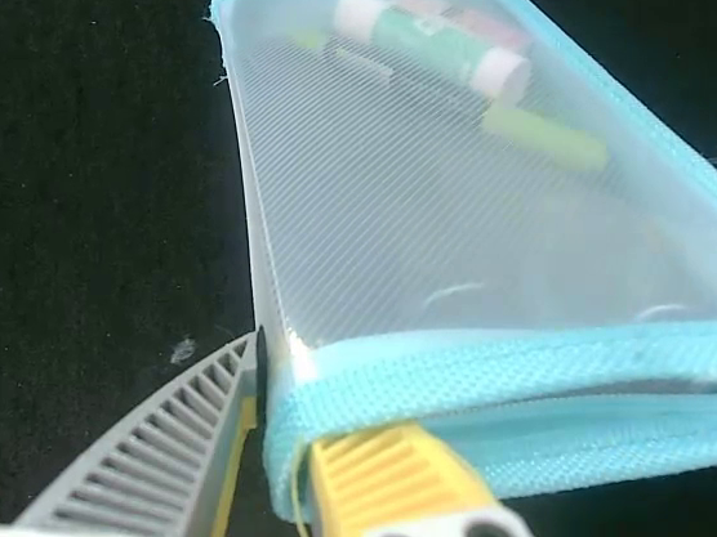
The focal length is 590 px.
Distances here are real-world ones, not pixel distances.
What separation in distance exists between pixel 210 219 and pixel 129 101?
0.06m

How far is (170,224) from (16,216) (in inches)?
2.62

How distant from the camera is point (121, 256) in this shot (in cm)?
24.5

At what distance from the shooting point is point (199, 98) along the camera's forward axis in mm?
252

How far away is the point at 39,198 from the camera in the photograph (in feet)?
0.80

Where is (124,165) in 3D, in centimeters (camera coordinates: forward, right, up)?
(24.8, -10.1, 4.4)

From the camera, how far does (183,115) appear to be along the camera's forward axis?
25.1 centimetres

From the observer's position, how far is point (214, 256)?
0.25 metres

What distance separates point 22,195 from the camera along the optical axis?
24.5 centimetres

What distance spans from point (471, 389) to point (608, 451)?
4.3 cm

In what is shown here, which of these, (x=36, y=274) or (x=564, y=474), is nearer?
(x=564, y=474)

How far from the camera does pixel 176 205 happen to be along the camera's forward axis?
0.25 m

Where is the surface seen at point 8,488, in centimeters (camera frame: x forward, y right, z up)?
(23.7, -14.6, -9.2)

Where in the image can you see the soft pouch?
[441, 224]

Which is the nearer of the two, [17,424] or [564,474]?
[564,474]

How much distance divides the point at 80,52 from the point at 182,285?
112 mm

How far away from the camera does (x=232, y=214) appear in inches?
9.78
